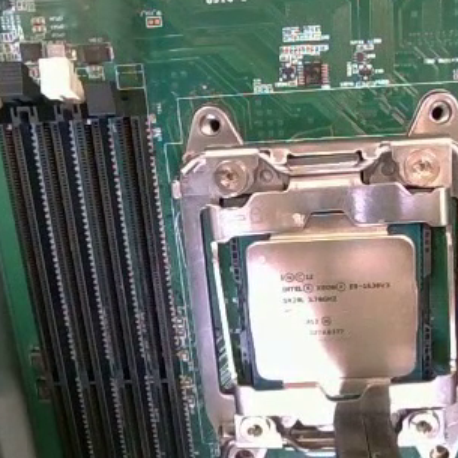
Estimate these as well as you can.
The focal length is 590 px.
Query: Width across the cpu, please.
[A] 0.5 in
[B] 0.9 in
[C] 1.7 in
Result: C
